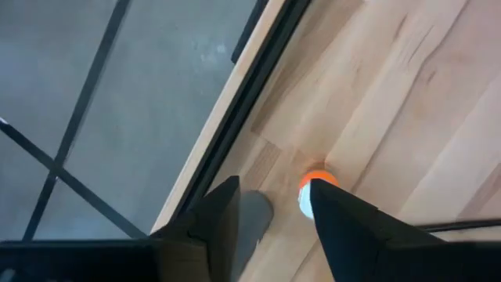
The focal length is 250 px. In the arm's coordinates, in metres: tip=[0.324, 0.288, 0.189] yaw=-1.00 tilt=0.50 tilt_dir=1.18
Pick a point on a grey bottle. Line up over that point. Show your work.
Grey bottle: at (255, 215)
Where the gripper would land: (311, 169)
Error right in the image ≈ -0.048 m
Error up in the image ≈ -0.042 m
Image right, in the arm's axes = (cos(yaw), sin(yaw)) = (cos(-1.00), sin(-1.00)) = (0.540, -0.841)
Image up, in the arm's axes = (-sin(yaw), cos(yaw)) = (0.841, 0.540)
Move = error right × image right + error up × image up = -0.048 × (0.540, -0.841) + (-0.042) × (0.841, 0.540) = (-0.061, 0.018) m
Target = tip + move = (0.324, 0.288) + (-0.061, 0.018) = (0.263, 0.306) m
Length of the move = √((-0.061)² + 0.018²) = 0.064 m
Lined up before moving (within 0.02 m)? 0.064 ≥ 0.02, so no
